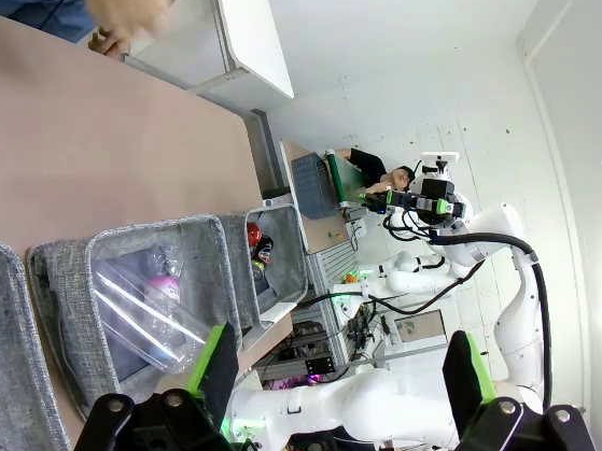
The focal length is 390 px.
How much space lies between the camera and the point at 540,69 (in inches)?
101.74

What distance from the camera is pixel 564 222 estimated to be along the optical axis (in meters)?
2.725

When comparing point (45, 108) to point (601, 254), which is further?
point (601, 254)

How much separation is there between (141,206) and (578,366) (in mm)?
3627

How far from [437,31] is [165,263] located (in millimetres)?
2855

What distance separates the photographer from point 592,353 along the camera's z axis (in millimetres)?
2442

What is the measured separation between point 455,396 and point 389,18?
2822 mm

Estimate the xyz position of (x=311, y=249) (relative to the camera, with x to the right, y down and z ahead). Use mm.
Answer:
(52, 115, 1901)

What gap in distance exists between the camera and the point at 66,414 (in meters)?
0.354

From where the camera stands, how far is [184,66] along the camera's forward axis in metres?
2.108

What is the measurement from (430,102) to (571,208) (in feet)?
4.917

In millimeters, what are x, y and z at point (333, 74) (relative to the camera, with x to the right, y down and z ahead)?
(273, -1317, 3229)

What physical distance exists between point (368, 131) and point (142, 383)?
10.498 feet

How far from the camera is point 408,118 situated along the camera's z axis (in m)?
3.234

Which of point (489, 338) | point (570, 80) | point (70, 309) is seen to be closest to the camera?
point (70, 309)

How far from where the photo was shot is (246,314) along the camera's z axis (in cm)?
68.4

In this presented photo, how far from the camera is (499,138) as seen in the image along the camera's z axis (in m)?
2.944

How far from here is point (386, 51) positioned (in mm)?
2907

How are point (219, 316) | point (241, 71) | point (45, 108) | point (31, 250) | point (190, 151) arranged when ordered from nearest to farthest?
point (31, 250)
point (45, 108)
point (219, 316)
point (190, 151)
point (241, 71)

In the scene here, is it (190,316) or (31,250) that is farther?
(190,316)

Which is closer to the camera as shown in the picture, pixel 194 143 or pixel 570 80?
pixel 194 143

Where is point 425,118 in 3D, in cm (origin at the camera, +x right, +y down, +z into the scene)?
(107.1, -93.0, 317.5)

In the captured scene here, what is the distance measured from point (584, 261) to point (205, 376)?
3.332 metres
